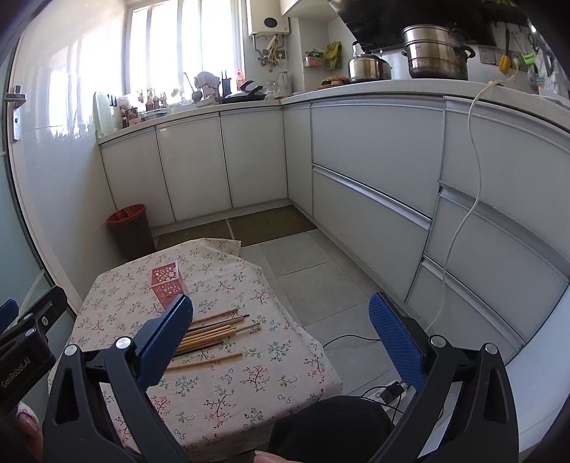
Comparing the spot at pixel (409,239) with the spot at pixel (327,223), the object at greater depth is the spot at pixel (327,223).
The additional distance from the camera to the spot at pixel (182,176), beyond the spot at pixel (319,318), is forty-eight centimetres.
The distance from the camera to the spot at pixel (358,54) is seventy-seven centimetres.
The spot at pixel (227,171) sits one hundred thirty-four centimetres from the camera.
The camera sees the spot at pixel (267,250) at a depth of one hundred eighteen centimetres.
